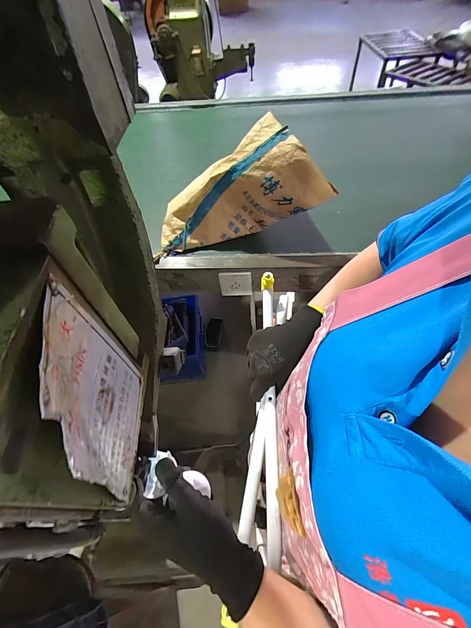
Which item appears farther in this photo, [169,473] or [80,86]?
[169,473]

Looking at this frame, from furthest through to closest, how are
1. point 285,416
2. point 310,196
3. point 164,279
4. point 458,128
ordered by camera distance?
point 458,128 → point 164,279 → point 310,196 → point 285,416

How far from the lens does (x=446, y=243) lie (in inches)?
8.54

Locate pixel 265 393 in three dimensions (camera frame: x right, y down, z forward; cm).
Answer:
(4.2, 11.1, 40.9)

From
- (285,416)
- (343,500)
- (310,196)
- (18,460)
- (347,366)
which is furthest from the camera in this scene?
(310,196)

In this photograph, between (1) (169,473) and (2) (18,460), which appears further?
(1) (169,473)

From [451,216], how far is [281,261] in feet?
1.809

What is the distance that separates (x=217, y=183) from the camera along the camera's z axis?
76.9 cm

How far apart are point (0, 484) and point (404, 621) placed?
202 mm

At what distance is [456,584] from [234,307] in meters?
1.608

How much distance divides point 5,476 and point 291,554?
0.322 m

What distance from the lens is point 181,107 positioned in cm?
158.4

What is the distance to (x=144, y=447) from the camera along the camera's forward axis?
0.920 feet

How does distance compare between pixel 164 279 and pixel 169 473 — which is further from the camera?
pixel 164 279

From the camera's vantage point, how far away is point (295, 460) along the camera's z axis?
10.11 inches

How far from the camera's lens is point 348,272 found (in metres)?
0.431

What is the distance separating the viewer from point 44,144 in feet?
0.419

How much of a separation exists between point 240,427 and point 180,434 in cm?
29.0

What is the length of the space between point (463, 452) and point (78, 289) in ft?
0.698

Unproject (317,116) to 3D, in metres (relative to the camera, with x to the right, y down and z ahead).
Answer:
(0.366, -0.884, 1.307)

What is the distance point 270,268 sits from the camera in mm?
784

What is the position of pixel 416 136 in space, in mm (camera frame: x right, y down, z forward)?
(868, -854, 1407)

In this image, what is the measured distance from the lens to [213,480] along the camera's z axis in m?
1.234
